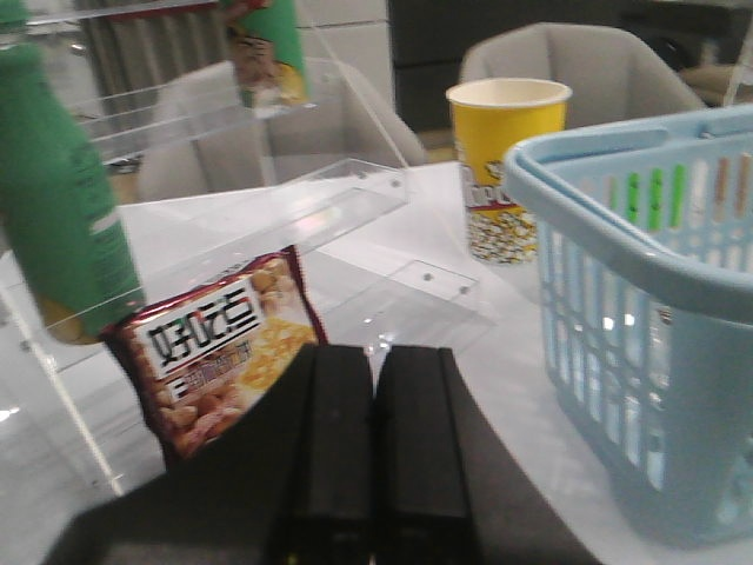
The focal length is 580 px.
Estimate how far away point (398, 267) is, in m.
0.649
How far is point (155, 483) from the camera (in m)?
0.069
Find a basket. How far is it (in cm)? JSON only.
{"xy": [641, 203], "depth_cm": 43.2}
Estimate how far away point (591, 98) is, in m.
1.131
